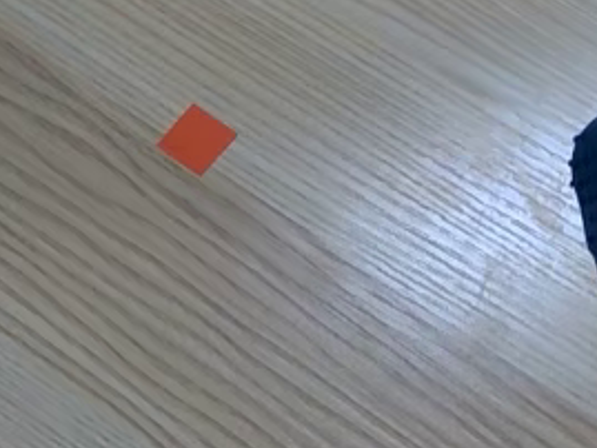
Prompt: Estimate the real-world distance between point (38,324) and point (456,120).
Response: Approx. 160 millimeters

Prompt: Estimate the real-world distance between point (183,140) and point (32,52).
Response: Approx. 63 millimeters

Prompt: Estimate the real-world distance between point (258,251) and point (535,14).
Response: Approx. 146 millimeters

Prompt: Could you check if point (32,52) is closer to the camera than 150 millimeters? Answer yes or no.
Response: No

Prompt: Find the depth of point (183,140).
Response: Approx. 302 millimeters

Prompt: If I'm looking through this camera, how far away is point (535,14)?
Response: Approx. 334 millimeters

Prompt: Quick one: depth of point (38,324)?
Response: Approx. 280 millimeters

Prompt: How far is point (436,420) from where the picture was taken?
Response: Approx. 287 millimeters

